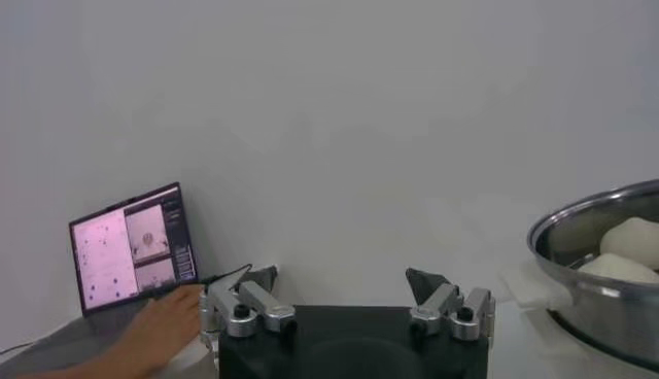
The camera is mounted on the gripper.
[request] Determine the physical width of the smooth cream plastic-looking handle at column 536, row 291.
[reply] around 4.4 cm
